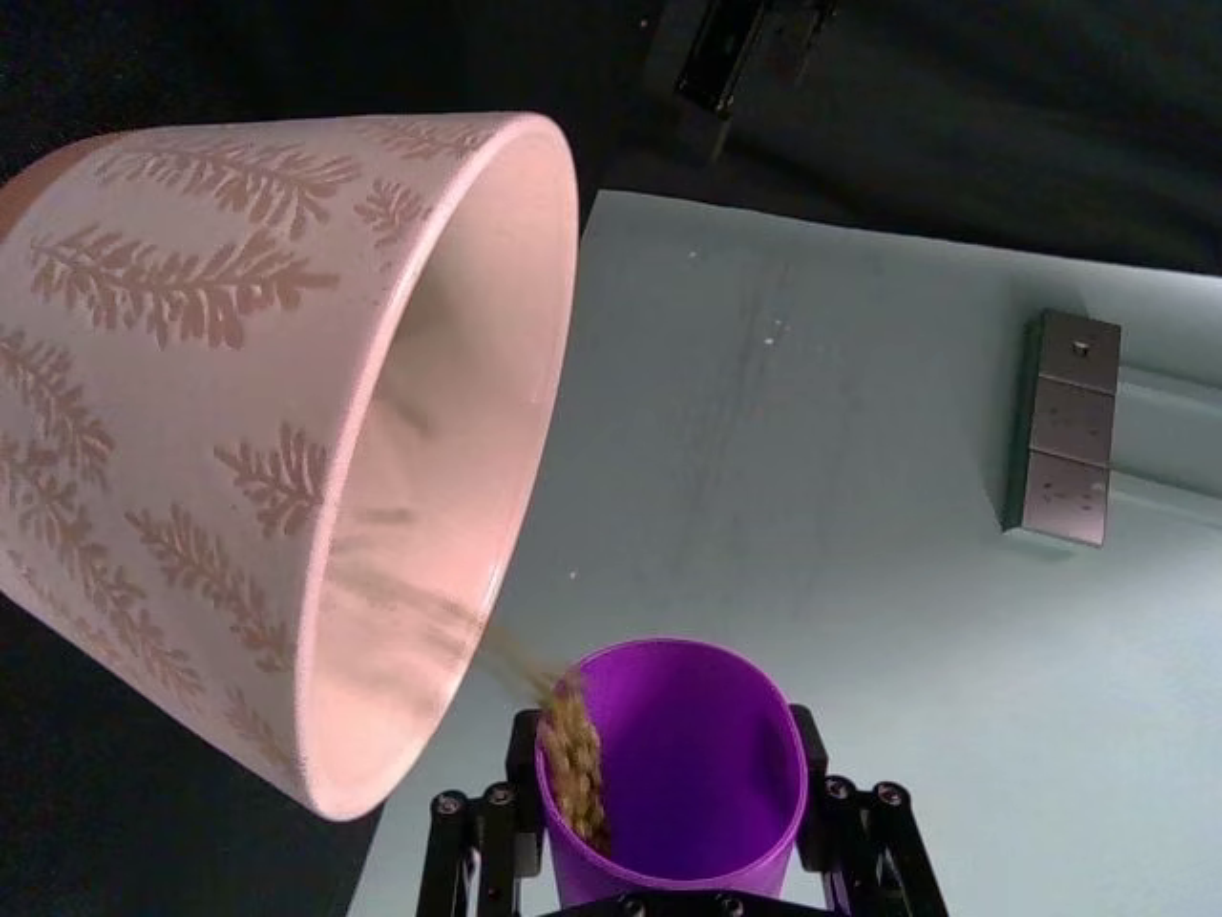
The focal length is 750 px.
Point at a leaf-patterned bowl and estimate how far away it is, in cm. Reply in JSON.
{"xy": [289, 480], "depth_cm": 8.9}
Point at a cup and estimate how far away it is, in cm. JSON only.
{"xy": [673, 767], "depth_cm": 16.4}
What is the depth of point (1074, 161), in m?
0.788
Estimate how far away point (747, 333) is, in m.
0.865
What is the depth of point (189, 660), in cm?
10.0
